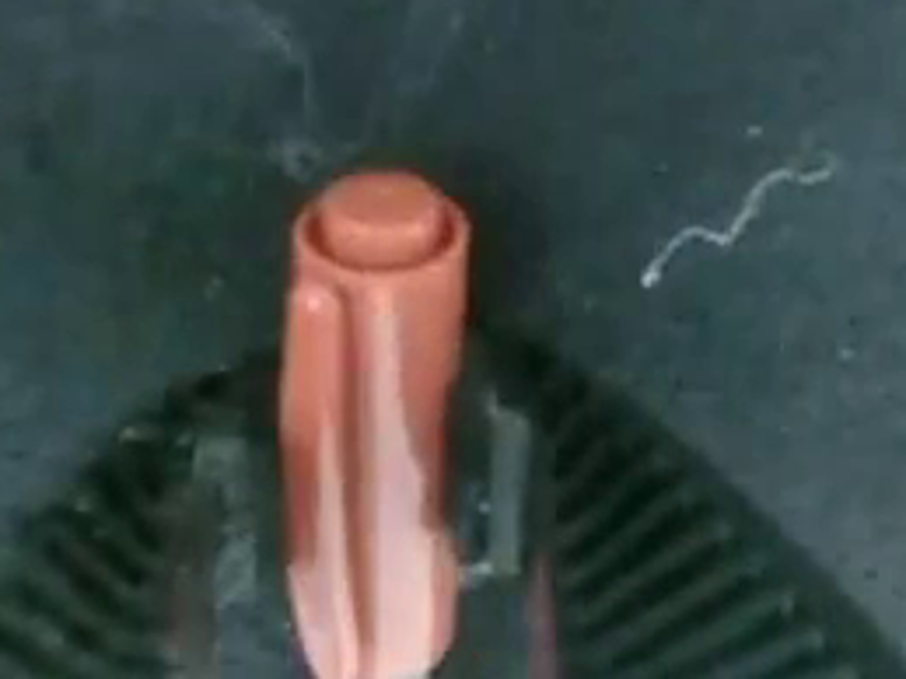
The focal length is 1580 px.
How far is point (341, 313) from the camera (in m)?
0.11
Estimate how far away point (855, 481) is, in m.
0.12
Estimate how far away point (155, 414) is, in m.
0.12
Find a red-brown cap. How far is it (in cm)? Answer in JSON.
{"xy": [379, 246], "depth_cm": 10.8}
